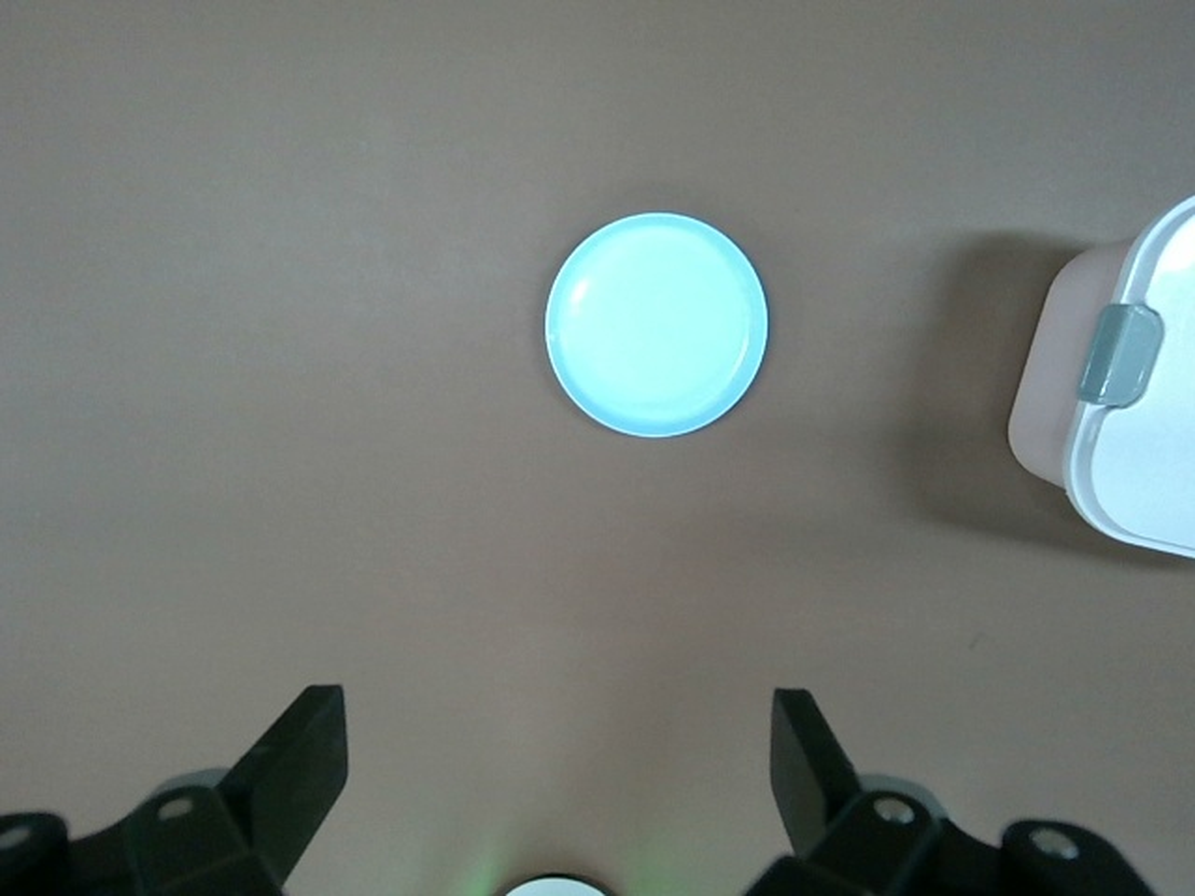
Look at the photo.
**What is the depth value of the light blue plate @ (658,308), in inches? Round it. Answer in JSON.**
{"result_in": 24}

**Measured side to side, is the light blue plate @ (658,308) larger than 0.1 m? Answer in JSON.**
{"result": true}

